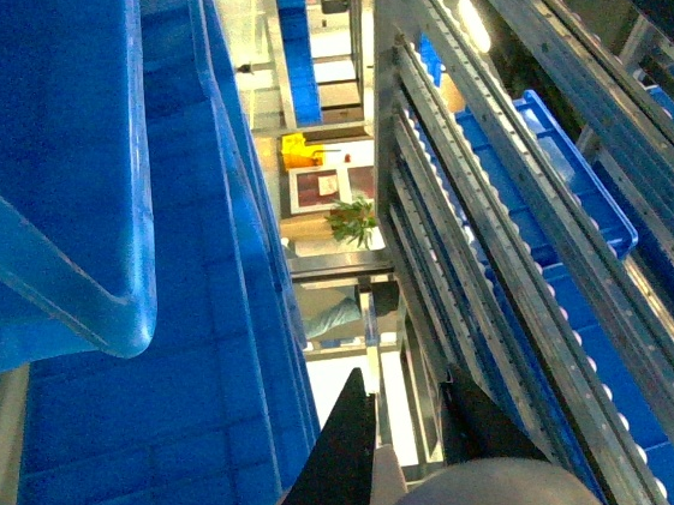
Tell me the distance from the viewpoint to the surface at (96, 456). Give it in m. 0.316 m
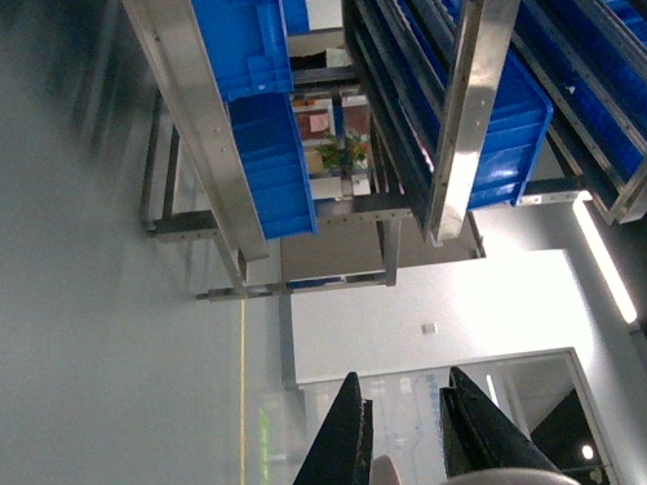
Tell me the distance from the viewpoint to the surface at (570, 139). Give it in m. 1.672 m
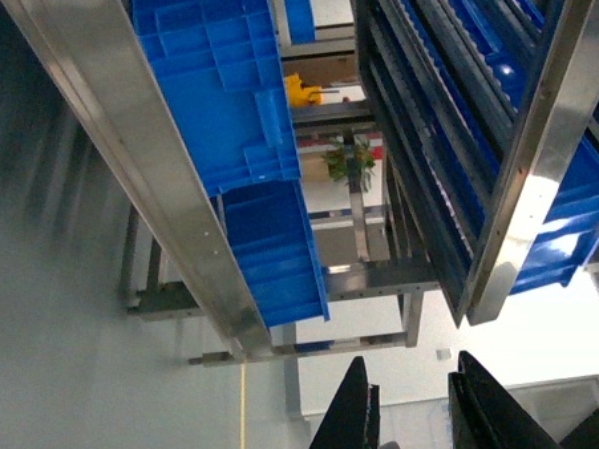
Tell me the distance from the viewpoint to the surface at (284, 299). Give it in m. 1.217 m
